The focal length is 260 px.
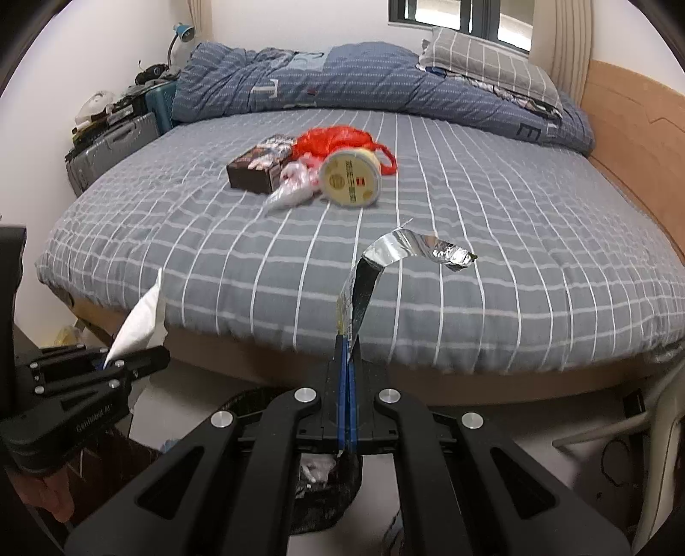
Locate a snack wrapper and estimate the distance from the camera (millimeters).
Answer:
(364, 282), 107 millimeters

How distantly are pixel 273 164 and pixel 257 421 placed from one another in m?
0.383

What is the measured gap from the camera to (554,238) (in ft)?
1.088

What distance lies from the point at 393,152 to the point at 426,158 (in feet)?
0.244

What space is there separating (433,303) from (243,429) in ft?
0.733

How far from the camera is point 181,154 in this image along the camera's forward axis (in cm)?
59.0

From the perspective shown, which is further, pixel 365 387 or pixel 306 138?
pixel 306 138

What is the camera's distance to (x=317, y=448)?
0.210ft

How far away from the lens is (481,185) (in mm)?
435

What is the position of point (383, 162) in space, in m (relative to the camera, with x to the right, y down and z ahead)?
(0.068, -0.227, 0.478)

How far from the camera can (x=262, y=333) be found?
0.264 metres

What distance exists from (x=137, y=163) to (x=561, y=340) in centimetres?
110.3

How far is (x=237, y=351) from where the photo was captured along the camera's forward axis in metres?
0.350

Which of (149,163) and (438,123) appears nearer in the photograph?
(149,163)

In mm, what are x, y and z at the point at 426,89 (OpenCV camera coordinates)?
(287, -706, 766)

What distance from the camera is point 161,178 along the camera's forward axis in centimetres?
46.4

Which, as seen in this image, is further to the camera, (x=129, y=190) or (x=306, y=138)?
(x=129, y=190)

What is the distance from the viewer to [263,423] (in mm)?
64
